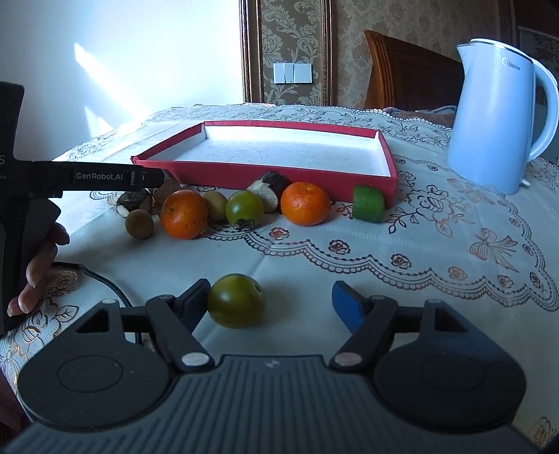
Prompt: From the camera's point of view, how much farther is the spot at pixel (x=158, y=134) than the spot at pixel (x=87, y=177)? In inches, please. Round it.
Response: 16

